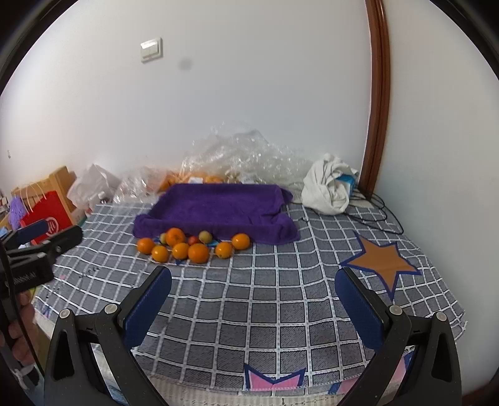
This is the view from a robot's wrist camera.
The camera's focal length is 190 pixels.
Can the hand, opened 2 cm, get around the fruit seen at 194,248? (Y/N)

N

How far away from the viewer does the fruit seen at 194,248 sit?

about 351 mm

